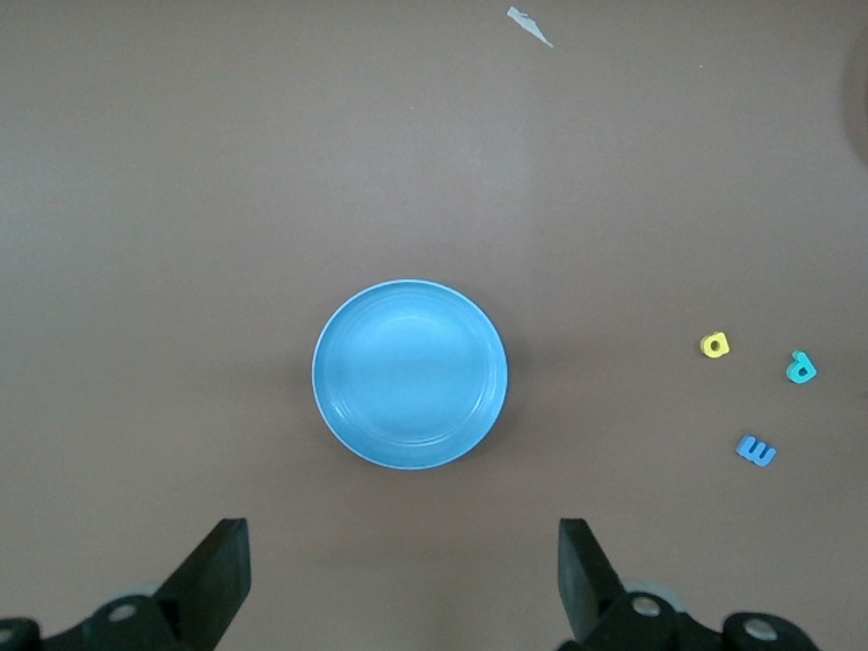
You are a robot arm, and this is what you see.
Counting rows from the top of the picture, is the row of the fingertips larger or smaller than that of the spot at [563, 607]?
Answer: smaller
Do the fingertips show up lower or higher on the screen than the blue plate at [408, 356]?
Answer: lower
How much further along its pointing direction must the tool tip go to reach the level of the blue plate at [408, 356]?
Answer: 0.382 meters
